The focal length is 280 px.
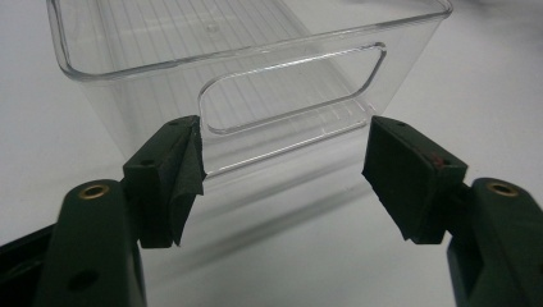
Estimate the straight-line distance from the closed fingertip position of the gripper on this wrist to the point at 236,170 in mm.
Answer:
58

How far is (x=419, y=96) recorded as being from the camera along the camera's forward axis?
0.696ft

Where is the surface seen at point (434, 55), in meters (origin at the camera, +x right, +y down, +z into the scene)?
(0.144, -0.087, 0.244)

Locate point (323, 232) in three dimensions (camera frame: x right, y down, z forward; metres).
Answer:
(0.027, 0.041, 0.144)

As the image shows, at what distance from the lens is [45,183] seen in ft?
0.463

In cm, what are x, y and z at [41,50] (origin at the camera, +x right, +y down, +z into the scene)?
(-16.2, -7.3, 19.4)

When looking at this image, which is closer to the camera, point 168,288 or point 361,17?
point 168,288

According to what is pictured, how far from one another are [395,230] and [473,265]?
0.084 meters

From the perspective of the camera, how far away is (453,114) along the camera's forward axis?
205mm

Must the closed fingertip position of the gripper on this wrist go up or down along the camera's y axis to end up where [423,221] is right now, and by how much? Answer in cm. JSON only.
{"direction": "down", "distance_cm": 2.5}

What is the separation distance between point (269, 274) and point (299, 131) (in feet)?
0.287

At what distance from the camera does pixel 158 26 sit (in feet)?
0.726

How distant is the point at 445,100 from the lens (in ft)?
0.699

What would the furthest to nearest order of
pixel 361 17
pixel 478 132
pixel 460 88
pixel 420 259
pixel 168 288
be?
1. pixel 361 17
2. pixel 460 88
3. pixel 478 132
4. pixel 420 259
5. pixel 168 288

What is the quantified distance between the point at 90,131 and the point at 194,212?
0.082 meters

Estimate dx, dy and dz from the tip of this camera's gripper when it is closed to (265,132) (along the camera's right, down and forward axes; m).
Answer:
(-0.008, -0.009, 0.067)

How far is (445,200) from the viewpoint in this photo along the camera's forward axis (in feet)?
0.257

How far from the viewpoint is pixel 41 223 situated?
130mm

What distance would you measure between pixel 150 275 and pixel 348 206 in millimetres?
105

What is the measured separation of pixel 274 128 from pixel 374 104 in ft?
0.206

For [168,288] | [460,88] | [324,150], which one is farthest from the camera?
[460,88]

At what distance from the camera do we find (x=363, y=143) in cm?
18.1

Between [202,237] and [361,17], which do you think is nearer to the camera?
[202,237]

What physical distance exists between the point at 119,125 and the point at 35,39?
0.171 metres

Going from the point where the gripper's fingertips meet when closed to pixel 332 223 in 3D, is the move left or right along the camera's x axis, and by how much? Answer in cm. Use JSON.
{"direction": "right", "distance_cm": 2.7}

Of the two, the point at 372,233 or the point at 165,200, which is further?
the point at 372,233

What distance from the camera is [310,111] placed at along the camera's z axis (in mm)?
180
